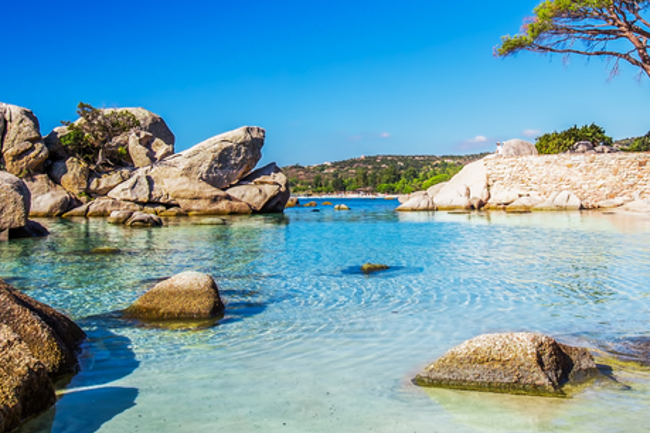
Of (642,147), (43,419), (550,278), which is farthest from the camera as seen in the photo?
(642,147)

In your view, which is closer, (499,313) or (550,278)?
(499,313)

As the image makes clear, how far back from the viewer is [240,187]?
39324mm

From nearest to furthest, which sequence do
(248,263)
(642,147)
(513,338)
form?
(513,338), (248,263), (642,147)

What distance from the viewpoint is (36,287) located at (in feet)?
37.0

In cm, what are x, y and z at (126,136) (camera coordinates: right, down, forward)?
(-1491, -604, 4620)

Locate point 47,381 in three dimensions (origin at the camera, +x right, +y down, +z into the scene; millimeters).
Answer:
(-2340, 1375, 5283)

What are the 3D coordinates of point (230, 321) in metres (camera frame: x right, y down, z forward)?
(-1.31, 1.41, 8.62)

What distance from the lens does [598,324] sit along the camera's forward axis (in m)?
8.04

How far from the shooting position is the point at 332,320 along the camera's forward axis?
8641 mm

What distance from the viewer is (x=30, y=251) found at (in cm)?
1733

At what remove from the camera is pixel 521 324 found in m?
8.13

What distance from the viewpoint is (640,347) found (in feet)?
22.7

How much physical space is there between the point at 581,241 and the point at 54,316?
14.8m

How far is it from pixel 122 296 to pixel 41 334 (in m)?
4.65

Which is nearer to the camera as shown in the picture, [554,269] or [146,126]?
[554,269]

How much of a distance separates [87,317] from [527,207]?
2951 cm

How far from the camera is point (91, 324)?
27.5ft

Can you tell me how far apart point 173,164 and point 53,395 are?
33.5 metres

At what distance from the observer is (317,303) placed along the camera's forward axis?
9.87 m

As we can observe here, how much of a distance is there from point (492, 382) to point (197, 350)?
3241 millimetres

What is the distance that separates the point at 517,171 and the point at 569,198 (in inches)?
149

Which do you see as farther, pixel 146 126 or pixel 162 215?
pixel 146 126
